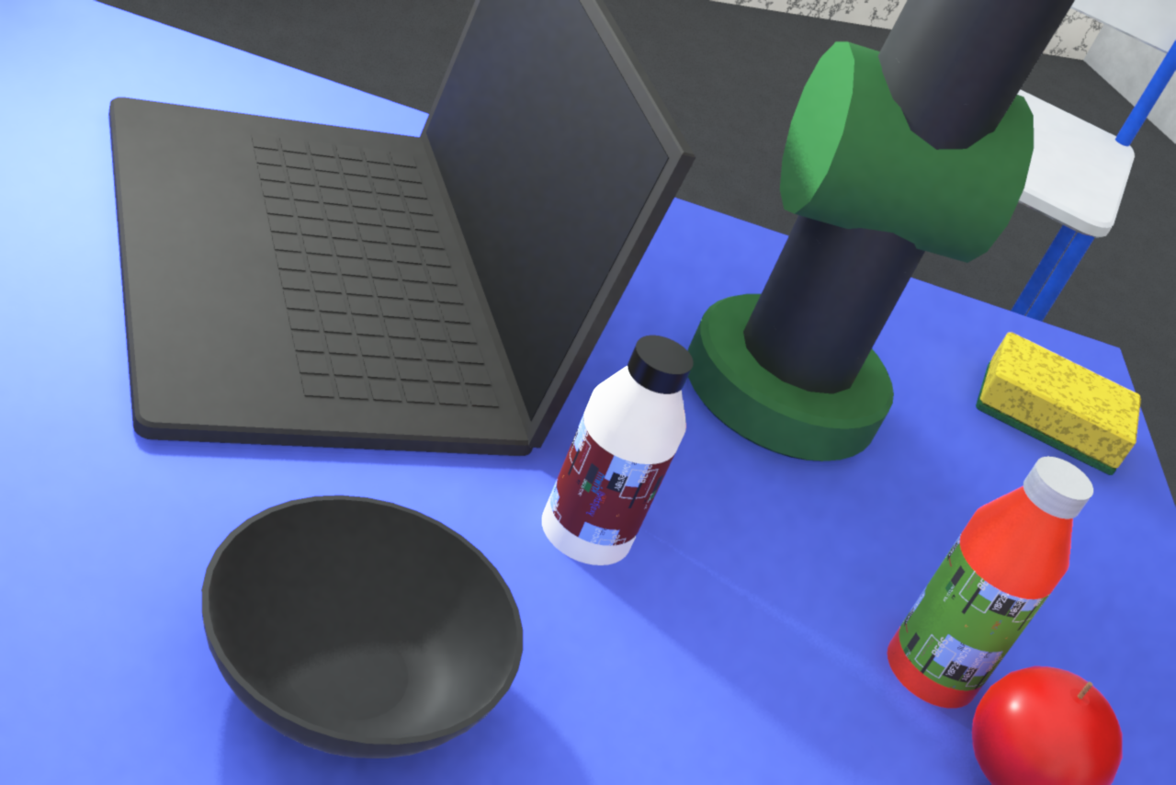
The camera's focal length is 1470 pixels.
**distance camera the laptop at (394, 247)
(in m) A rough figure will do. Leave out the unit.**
0.92

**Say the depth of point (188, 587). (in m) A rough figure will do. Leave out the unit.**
0.68

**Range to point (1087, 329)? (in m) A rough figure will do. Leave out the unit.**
3.08

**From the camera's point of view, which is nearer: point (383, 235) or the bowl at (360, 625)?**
bowl at (360, 625)

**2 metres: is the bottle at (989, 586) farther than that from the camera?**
no

